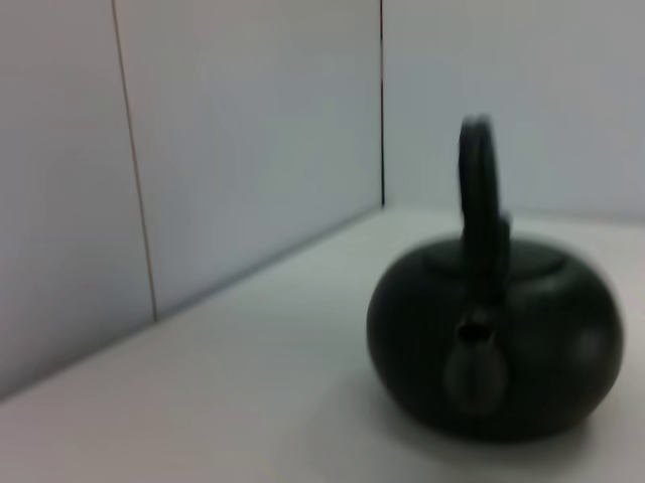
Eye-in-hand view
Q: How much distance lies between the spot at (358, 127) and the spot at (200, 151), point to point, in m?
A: About 0.273 m
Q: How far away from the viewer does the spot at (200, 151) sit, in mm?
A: About 528 mm
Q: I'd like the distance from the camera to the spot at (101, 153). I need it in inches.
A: About 17.5 in
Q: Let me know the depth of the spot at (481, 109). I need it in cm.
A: About 73.7 cm
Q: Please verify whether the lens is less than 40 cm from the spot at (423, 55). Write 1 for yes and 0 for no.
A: 0
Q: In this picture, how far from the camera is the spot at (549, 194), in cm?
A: About 73.0 cm
